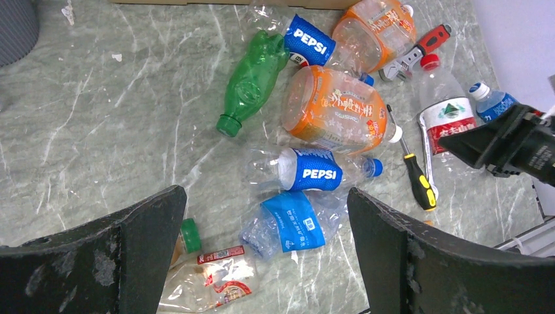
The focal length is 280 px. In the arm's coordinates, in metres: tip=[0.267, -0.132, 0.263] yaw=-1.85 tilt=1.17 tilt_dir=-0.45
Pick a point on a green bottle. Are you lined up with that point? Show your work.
Green bottle: pixel (251, 84)
Where the gripper would land, going straight down: (204, 214)
Gap right in the picture: about 0.042 m
Gap up in the picture: about 0.167 m
Picture right, in the arm's axes = (cos(yaw), sin(yaw)) = (cos(-1.85), sin(-1.85)) = (-0.276, -0.961)
Picture up, in the arm's axes = (-sin(yaw), cos(yaw)) = (0.961, -0.276)
Move = gap right * picture right + gap up * picture up = 0.042 * (-0.276, -0.961) + 0.167 * (0.961, -0.276) = (0.149, -0.086) m
New position = tip + move = (0.267, -0.132) + (0.149, -0.086) = (0.416, -0.218) m
Distance to move = sqrt(0.149^2 + (-0.086)^2) = 0.172 m
Lined up (within 0.02 m)? 0.172 >= 0.02, so no
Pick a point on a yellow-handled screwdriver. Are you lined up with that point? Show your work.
Yellow-handled screwdriver: pixel (423, 192)
Where the gripper would land, going straight down: (204, 214)
Gap right in the picture: about 0.359 m
Gap up in the picture: about 0.044 m
Picture right, in the arm's axes = (cos(yaw), sin(yaw)) = (cos(-1.85), sin(-1.85)) = (-0.276, -0.961)
Picture up, in the arm's axes = (-sin(yaw), cos(yaw)) = (0.961, -0.276)
Move = gap right * picture right + gap up * picture up = 0.359 * (-0.276, -0.961) + 0.044 * (0.961, -0.276) = (-0.057, -0.357) m
New position = tip + move = (0.267, -0.132) + (-0.057, -0.357) = (0.210, -0.489) m
Distance to move = sqrt((-0.057)^2 + (-0.357)^2) = 0.362 m
Lined up (within 0.02 m)? 0.362 >= 0.02, so no
